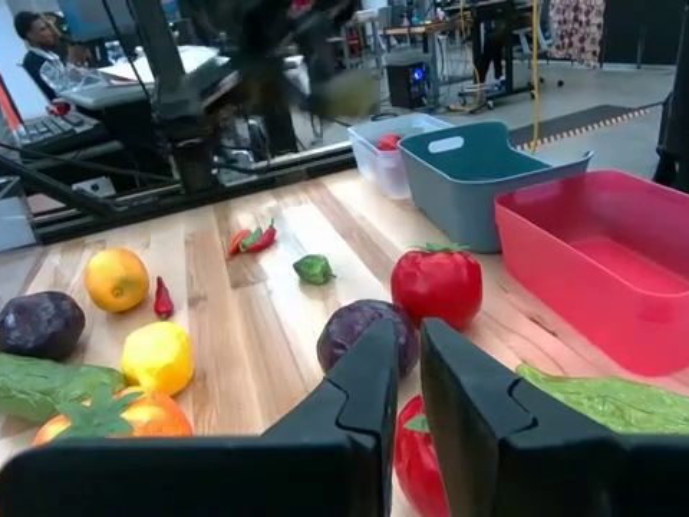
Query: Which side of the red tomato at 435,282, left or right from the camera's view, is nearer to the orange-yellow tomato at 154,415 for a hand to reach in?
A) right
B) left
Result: B) left
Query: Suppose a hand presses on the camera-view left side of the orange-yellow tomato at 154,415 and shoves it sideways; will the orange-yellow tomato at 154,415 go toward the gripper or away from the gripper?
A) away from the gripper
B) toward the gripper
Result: B) toward the gripper
